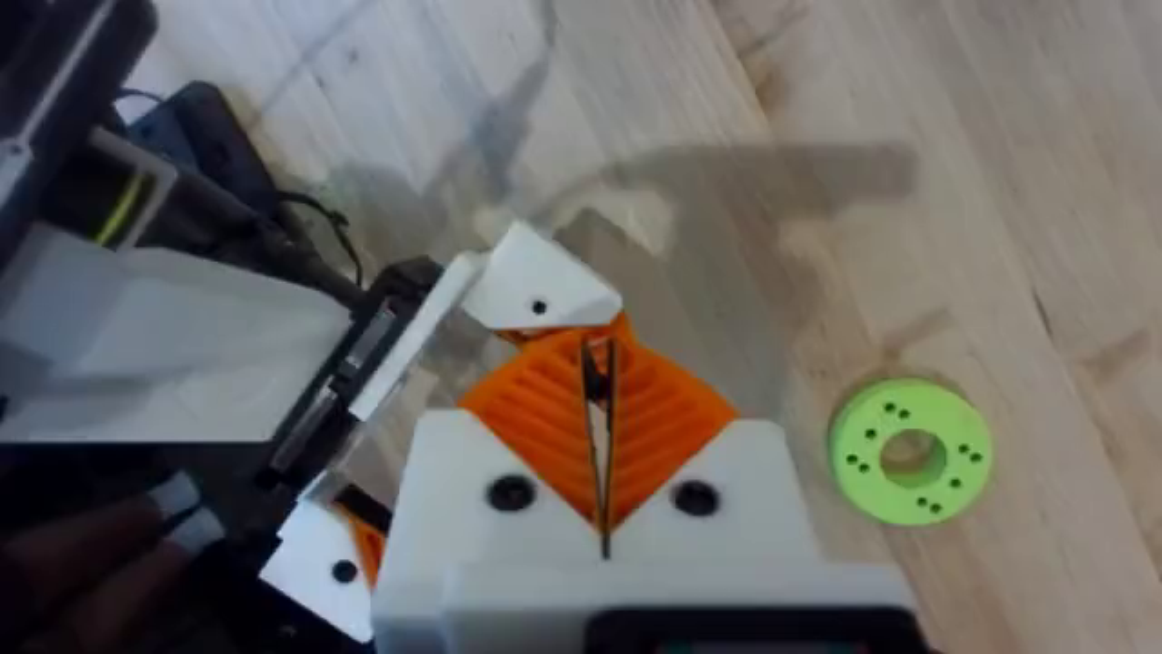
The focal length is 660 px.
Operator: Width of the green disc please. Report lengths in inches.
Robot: 3.5
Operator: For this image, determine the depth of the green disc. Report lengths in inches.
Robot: 15.5
